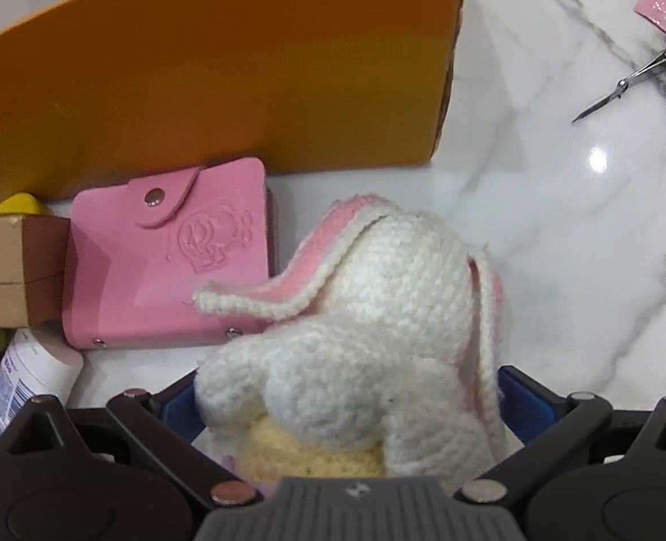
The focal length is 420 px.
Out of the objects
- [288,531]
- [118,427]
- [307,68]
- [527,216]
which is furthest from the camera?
[527,216]

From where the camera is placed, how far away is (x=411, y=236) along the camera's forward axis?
106 mm

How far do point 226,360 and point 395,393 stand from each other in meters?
0.041

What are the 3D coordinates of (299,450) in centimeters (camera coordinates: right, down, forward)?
(-0.8, 4.1, 9.0)

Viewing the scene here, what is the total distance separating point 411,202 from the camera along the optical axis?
199mm

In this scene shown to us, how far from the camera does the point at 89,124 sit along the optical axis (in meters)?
0.149

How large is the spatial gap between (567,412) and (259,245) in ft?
0.418

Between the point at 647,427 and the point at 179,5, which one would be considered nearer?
the point at 647,427

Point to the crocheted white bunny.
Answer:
[367,316]

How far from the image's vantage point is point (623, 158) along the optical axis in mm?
192

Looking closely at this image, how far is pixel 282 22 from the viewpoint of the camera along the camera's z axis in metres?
0.112

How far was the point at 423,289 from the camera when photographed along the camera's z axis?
101 mm

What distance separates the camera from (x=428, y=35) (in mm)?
116

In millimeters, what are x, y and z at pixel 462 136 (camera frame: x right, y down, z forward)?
(67, -71, 207)

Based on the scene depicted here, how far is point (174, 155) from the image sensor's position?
17.8 centimetres

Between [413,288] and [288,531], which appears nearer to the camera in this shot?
[288,531]

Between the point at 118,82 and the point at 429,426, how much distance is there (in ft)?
0.491

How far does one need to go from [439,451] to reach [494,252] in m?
0.126
